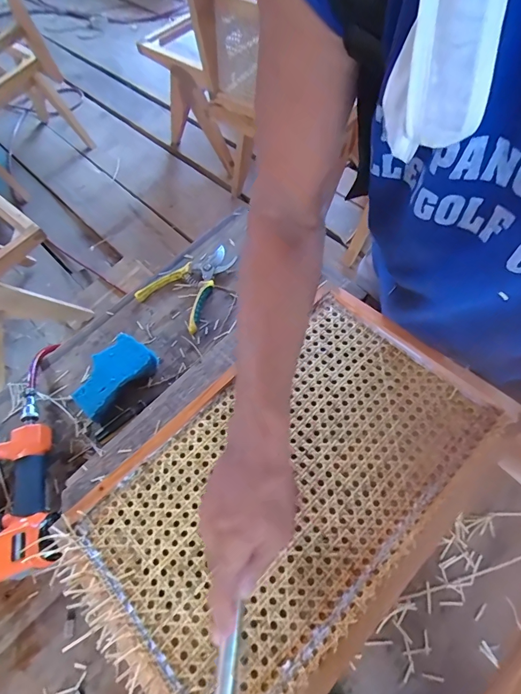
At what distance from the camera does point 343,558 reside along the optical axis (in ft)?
1.34

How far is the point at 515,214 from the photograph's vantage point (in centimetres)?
24.1

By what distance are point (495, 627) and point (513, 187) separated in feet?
1.68

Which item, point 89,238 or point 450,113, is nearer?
point 450,113

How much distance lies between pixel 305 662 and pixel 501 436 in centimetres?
30.3

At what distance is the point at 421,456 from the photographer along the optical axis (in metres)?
0.45

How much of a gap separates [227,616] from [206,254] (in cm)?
60.9

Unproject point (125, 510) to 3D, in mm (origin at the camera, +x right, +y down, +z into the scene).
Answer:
(-156, 190, 457)

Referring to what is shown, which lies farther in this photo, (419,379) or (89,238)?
(89,238)

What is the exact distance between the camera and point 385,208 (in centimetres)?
35.0

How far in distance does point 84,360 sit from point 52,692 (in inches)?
17.47

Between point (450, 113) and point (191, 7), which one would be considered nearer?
point (450, 113)

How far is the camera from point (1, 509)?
0.56m

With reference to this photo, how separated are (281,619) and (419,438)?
0.802 ft

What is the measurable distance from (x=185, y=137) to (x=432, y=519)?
2306mm

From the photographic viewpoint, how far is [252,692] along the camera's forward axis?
0.36 m

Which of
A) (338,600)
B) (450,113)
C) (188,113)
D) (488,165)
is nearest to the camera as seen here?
(450,113)

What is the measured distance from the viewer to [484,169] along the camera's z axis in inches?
9.22

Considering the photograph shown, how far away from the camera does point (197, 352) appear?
0.68 metres

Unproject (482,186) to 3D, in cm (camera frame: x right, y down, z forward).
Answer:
(13.7, -10.0, 24.5)

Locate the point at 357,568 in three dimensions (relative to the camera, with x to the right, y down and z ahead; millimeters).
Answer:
(99, 227, 405)

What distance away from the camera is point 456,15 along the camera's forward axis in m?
0.16

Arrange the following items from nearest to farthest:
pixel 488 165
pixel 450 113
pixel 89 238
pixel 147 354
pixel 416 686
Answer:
1. pixel 450 113
2. pixel 488 165
3. pixel 416 686
4. pixel 147 354
5. pixel 89 238
